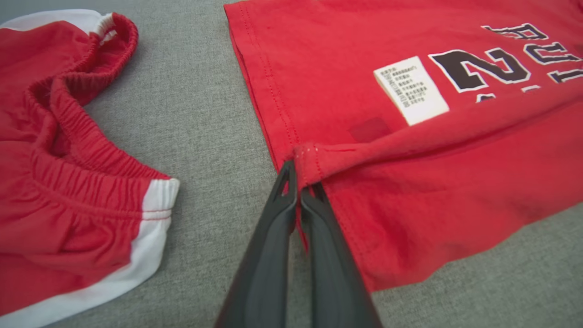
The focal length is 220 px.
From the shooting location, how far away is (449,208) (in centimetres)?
11.3

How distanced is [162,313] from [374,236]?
10.1cm

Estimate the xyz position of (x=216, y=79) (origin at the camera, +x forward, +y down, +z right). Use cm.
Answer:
(15.0, -5.2, -5.0)

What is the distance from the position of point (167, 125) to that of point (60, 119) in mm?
53

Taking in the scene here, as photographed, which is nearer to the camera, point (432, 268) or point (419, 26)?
point (432, 268)

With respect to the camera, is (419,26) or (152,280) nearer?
(152,280)

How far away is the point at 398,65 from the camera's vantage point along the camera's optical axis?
163 mm

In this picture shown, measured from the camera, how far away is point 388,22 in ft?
0.62

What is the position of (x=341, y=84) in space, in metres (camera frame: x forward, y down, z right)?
(0.154, -0.050, 0.035)

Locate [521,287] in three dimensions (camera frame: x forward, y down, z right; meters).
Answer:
(0.102, 0.066, 0.115)

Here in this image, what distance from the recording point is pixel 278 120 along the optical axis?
0.442 feet

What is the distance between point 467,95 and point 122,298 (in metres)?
0.23

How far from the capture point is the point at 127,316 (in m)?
0.09

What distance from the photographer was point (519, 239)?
11.2cm

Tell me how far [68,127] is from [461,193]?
0.21 metres

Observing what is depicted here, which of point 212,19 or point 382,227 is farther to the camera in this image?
point 212,19

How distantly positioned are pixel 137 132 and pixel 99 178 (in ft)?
0.17

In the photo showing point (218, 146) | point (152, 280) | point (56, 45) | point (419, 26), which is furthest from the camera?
point (419, 26)

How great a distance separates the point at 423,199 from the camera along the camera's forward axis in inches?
4.55

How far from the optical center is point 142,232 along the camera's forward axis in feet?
0.28

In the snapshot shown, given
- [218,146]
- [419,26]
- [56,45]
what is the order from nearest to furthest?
[218,146], [56,45], [419,26]

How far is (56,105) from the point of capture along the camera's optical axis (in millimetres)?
112

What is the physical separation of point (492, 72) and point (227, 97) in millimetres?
192
